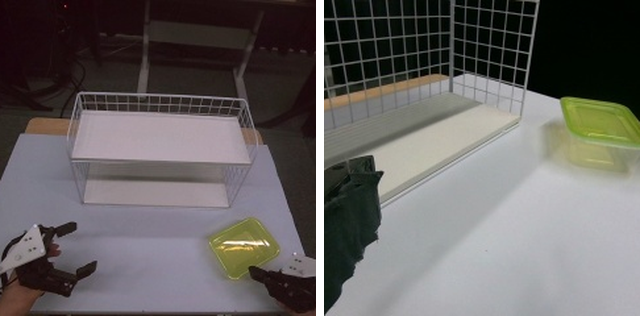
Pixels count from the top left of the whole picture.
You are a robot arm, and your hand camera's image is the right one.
From the lens, the surface at column 562, row 145 is about 17 inches away.
In camera coordinates, the surface at column 578, row 232 has a depth of 11 inches.
The camera sees the surface at column 363, row 259 at a depth of 9 inches.
From where the picture was taken, the surface at column 437, row 187 is about 13 inches away.
Out of the surface at column 448, row 230 and the surface at column 432, row 293, the one further from the camera is the surface at column 448, row 230.
The camera depth at the surface at column 366, row 258 is 9 inches.
